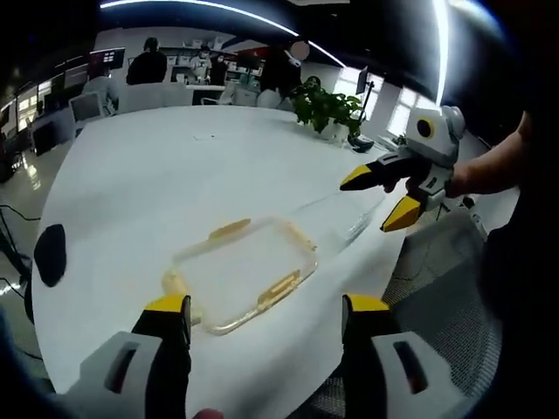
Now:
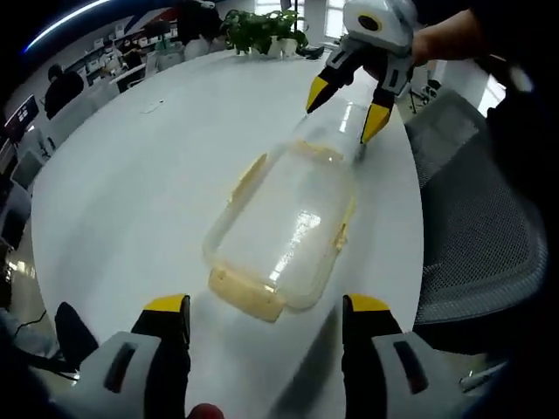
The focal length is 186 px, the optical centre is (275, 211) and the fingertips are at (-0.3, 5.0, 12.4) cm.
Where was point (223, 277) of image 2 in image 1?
[172, 278]
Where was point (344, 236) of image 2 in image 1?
[272, 302]
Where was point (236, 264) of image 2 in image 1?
[184, 277]
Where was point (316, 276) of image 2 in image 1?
[233, 318]
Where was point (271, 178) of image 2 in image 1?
[247, 240]
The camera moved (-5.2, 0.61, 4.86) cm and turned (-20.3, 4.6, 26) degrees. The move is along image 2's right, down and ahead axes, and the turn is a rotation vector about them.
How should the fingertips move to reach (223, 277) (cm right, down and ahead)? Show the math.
In image 1: (172, 278)
Lens distortion: too large to triangulate
Estimated depth ≈ 13.5 cm
Right of the camera ≈ -4.1 cm
Down from the camera ≈ 5.2 cm
Offset = (right, down, depth) - fingertips = (-4.1, 5.2, 13.5) - (-0.3, 5.0, 12.4) = (-3.8, 0.2, 1.1) cm
Between the fingers? maybe
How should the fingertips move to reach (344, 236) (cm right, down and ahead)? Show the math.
In image 1: (272, 302)
Lens distortion: small
Corrected for the turn = (272, 302) rotated by (20.3, -4.6, -26) degrees = (281, 228)
Shift in x = 281 - 344 = -63 px
Pixels from centre = 281 - 275 = 6 px
Depth = (focal length * move right - pixels from centre * move ahead) / shift = (186 * (-5.2) - 6 * 4.86) / (-63) = (-967.2 - 29.16) / (-63) = -996.36 / (-63) = 15.8 cm
Right of the camera ≈ 6.2 cm
Down from the camera ≈ 2.2 cm
Offset = (right, down, depth) - fingertips = (6.2, 2.2, 15.8) - (-0.3, 5.0, 12.4) = (6.5, -2.8, 3.4) cm
Between the fingers? no
